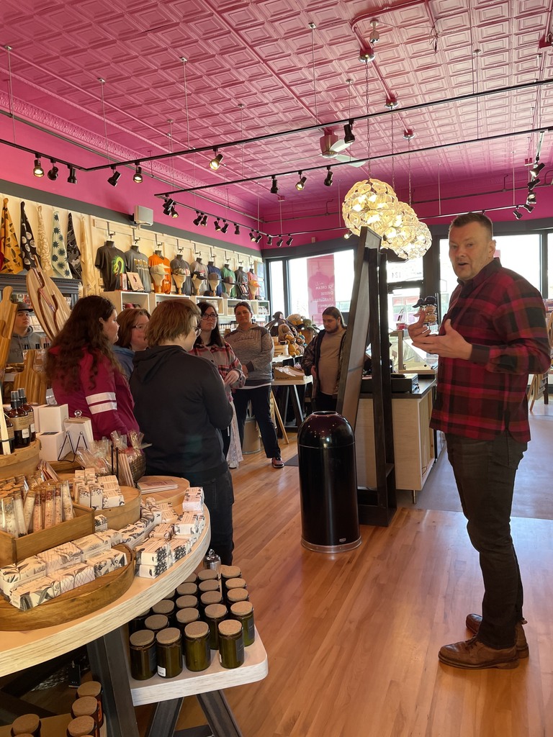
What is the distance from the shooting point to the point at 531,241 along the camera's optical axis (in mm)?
10656

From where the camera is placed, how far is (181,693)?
1.44m

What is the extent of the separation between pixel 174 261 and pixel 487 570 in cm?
762

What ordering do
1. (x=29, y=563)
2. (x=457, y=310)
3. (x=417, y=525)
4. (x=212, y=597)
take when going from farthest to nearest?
(x=417, y=525) → (x=457, y=310) → (x=212, y=597) → (x=29, y=563)

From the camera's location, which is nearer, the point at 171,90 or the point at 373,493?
the point at 373,493

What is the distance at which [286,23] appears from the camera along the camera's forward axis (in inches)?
192

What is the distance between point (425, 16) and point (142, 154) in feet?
15.4

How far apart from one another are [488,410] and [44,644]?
1.70 m

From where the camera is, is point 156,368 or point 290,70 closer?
point 156,368

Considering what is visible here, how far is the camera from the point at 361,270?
144 inches

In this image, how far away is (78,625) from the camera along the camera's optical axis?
1.04 metres

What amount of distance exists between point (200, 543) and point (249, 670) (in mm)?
377

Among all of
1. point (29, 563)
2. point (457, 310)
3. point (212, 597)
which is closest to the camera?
point (29, 563)

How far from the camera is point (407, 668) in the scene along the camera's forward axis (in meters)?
2.19

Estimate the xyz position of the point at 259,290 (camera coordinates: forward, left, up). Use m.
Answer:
(11.52, 0.37, 1.69)

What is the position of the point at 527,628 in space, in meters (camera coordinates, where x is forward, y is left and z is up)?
(2.42, -1.14, -1.18)

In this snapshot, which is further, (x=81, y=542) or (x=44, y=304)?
(x=44, y=304)

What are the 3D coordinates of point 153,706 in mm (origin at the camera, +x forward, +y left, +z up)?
(2061, 479, -1311)

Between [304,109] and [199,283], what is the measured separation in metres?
3.49

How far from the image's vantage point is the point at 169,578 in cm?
126

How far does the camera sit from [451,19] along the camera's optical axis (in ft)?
16.1

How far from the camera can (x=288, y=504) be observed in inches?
170

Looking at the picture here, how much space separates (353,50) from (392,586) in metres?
5.05
